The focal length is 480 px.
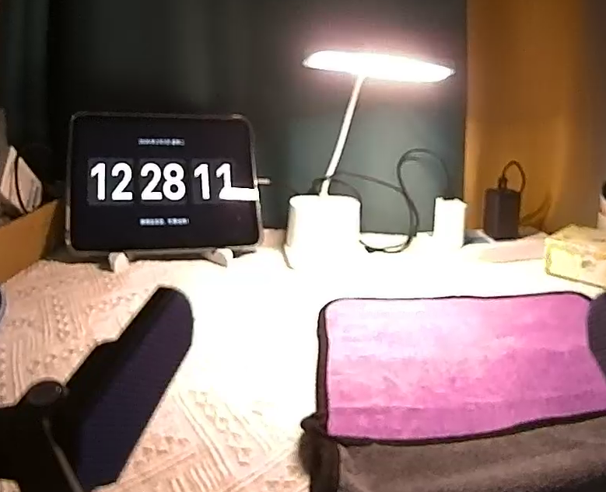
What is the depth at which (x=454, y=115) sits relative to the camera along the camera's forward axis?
62.3 cm

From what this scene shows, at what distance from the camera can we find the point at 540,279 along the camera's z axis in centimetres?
54.5

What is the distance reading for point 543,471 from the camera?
0.227 meters

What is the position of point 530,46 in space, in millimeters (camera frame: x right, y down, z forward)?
(315, -276, 569)

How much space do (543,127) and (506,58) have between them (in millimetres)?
114

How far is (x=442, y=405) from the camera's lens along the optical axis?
0.326 metres

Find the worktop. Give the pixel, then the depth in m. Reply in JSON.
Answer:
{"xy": [234, 435], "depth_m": 0.301}

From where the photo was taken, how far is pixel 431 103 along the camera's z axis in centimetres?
60.9

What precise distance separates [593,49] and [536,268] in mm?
328

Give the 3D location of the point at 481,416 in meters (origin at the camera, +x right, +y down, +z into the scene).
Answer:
(0.120, 0.126, 0.307)

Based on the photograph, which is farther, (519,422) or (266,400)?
(266,400)

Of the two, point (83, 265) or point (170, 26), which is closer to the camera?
point (83, 265)

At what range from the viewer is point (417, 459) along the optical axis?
0.265 meters

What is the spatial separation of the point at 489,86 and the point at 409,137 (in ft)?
0.464

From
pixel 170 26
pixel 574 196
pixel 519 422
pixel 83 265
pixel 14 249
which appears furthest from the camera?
pixel 574 196

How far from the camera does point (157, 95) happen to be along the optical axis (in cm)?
61.7

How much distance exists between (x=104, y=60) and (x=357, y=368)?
1.718 ft

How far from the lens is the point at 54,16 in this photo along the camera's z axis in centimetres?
57.0
